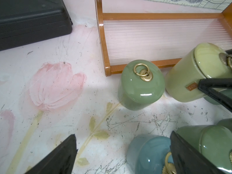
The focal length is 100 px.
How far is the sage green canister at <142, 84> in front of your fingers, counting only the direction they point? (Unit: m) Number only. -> 0.068
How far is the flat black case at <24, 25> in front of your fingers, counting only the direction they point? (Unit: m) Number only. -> 0.169
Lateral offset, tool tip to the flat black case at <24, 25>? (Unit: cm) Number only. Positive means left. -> +20.5
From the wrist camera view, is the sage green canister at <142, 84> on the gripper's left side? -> no
